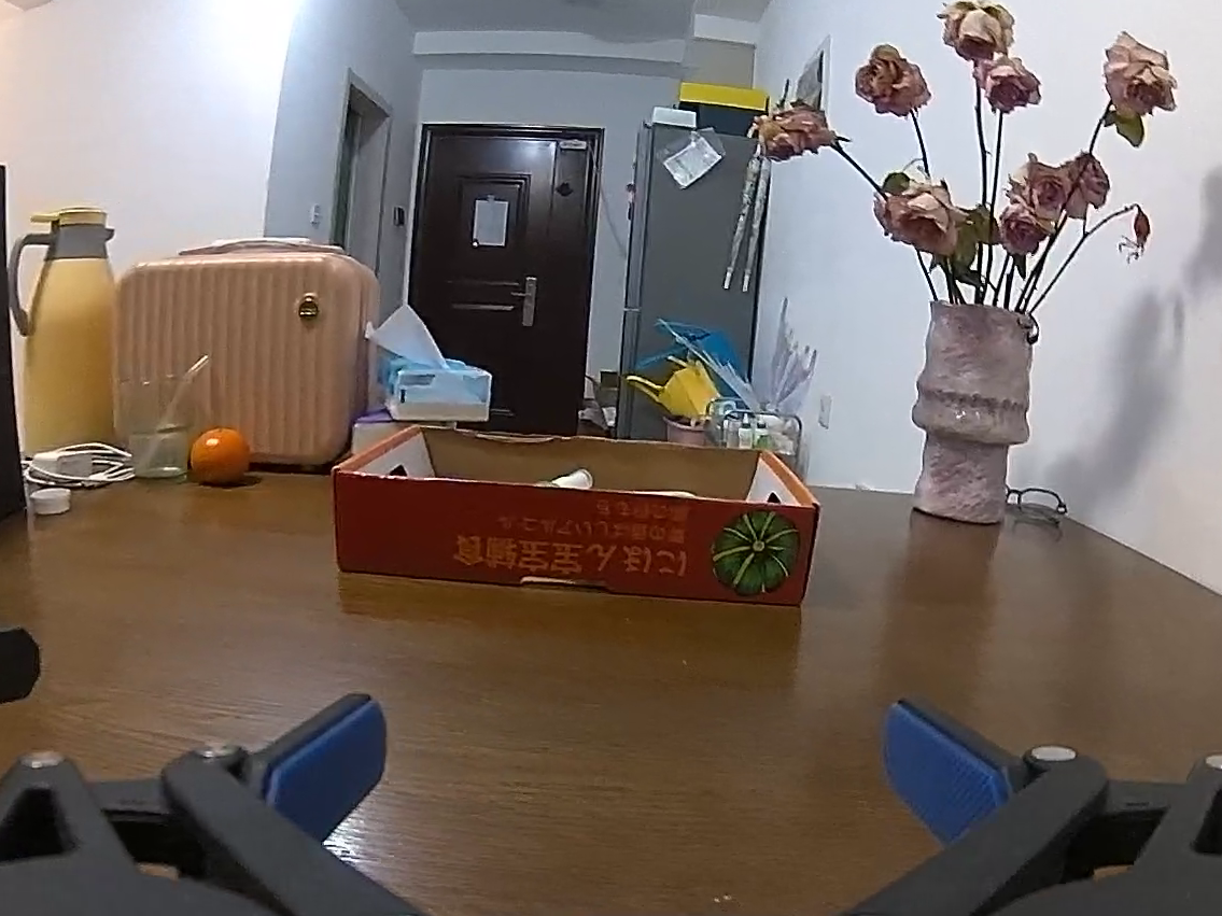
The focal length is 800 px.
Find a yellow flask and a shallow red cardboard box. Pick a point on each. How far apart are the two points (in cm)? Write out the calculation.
Yellow flask: at (60, 332), depth ≈ 73.9 cm
Shallow red cardboard box: at (572, 531), depth ≈ 50.9 cm
Offset in the image plane ≈ 67.1 cm
Depth offset = 73.9 - 50.9 = 23.0 cm
Total distance = √(offset in the image plane² + depth offset²) = √(67.1² + 23.0²) = 70.9 cm
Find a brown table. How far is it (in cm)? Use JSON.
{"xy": [636, 665], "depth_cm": 42.1}
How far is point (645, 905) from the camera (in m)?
0.239
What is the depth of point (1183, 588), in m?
0.626
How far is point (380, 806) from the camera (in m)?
0.277
